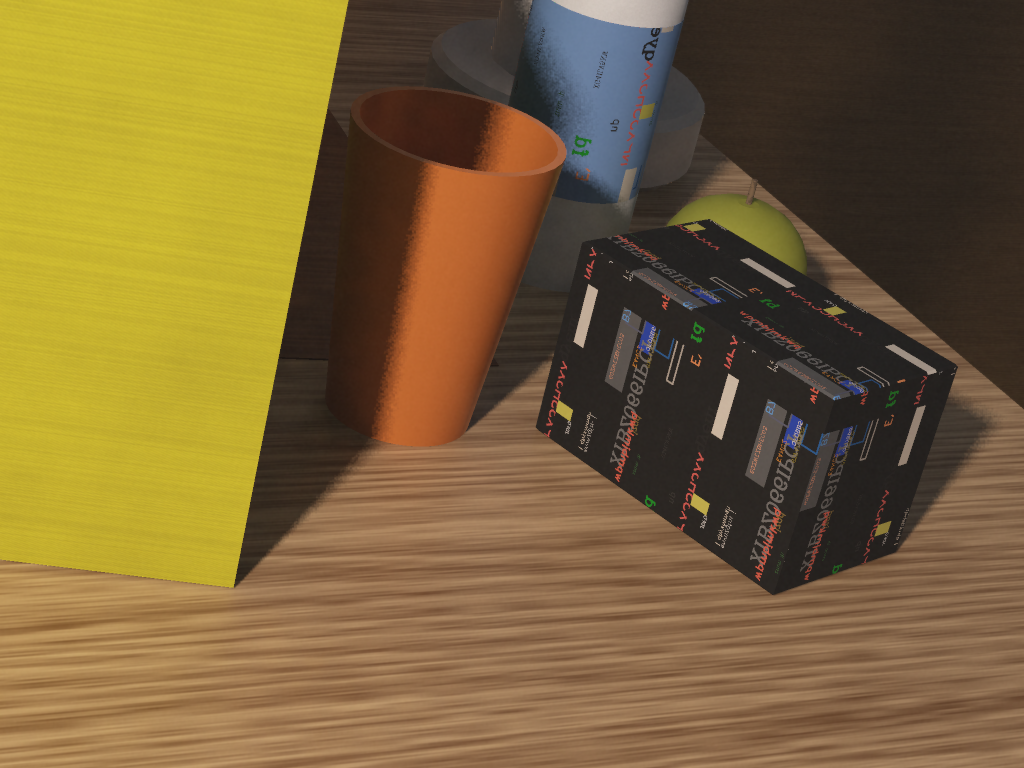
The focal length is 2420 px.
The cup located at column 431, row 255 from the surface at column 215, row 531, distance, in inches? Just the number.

5.1

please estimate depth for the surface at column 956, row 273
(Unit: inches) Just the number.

123.3

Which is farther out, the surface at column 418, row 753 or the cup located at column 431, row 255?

cup located at column 431, row 255

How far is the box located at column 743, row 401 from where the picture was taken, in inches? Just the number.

31.3

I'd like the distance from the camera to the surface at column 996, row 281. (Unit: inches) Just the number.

123.6

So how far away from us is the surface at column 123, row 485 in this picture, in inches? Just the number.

28.0

